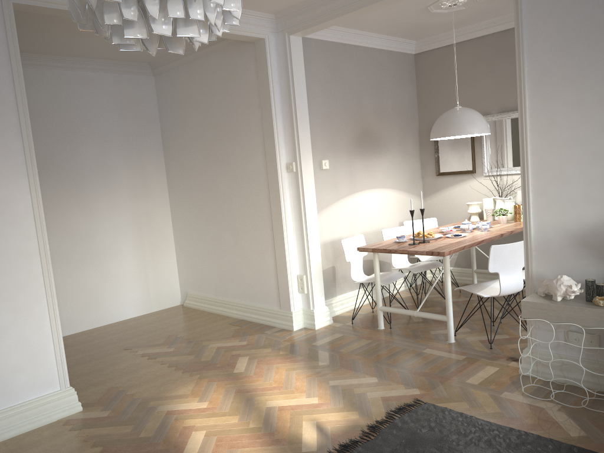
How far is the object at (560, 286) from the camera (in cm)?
299.1
